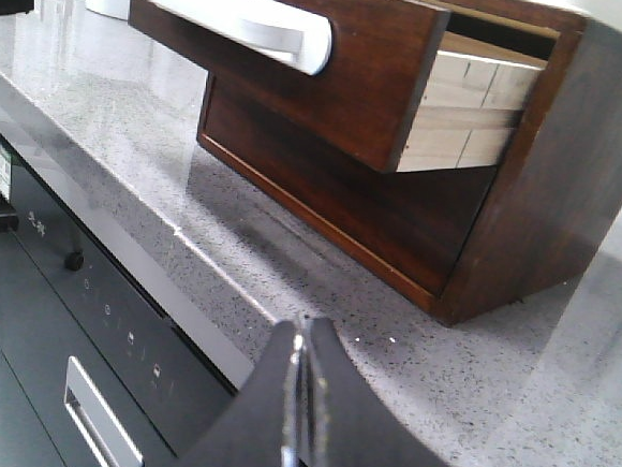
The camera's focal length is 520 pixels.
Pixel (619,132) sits 40 centimetres from the camera.
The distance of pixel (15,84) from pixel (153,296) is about 34 centimetres.
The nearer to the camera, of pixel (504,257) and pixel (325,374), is pixel (325,374).
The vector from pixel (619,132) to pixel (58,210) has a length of 54 centimetres.
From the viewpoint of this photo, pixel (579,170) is 38 centimetres away.
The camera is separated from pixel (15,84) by 59 centimetres.
